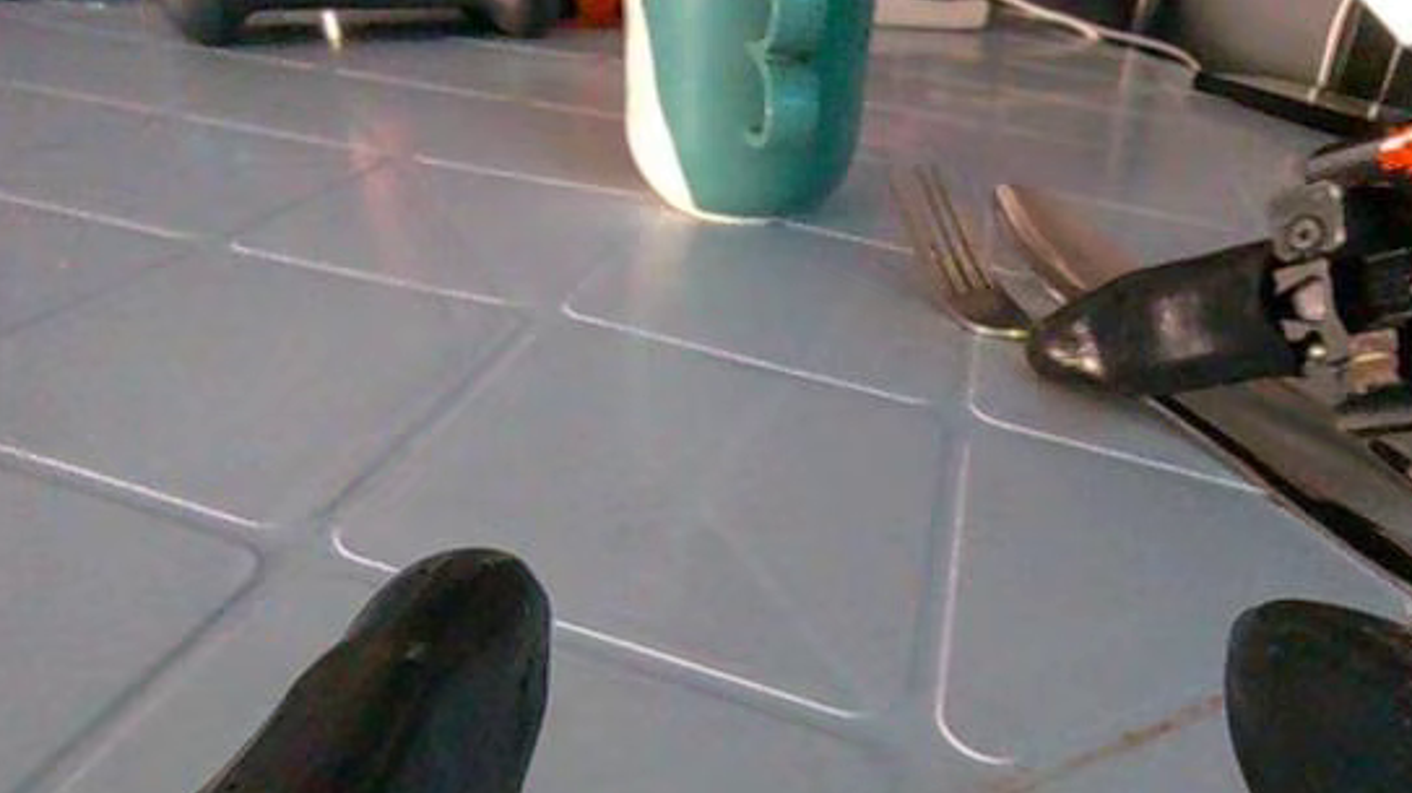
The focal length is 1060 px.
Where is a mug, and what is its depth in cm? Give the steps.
Location: (745, 24)
Opposite edges: (627, 78), (862, 78)
Span in the image = 862 - 627 = 235 px
Real span ≈ 7.1 cm
Depth = focal length × real span / span in the image = 1060 × 7.1 / 235 = 32.0 cm
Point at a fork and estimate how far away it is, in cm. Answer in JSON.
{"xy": [976, 300], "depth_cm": 30.2}
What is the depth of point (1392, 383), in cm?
19.5
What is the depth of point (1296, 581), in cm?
20.3
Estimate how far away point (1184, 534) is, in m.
0.213
